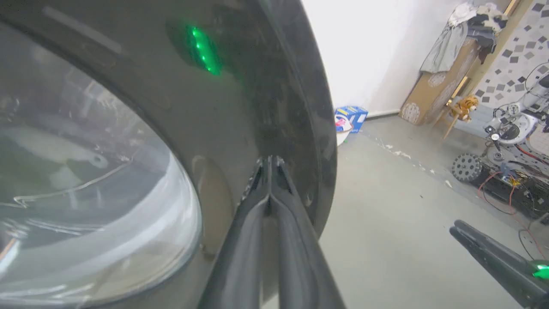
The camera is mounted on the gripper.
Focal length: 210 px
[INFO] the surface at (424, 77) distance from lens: 228.1 cm.
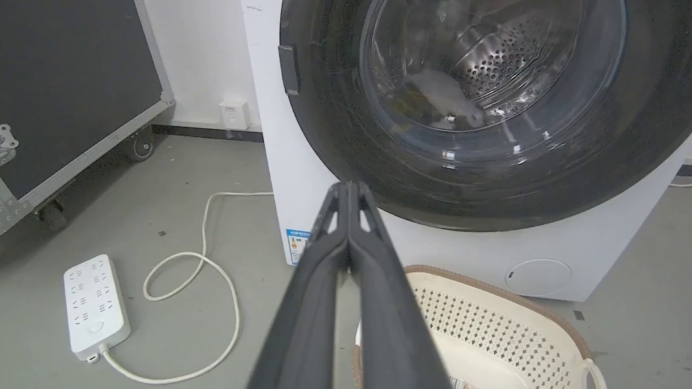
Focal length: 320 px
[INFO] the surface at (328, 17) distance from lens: 36.3 cm.
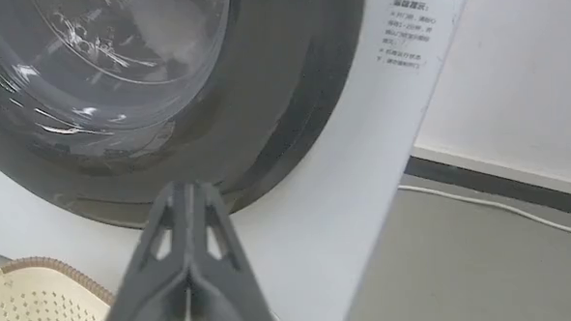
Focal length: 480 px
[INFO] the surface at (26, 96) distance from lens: 47.0 cm.
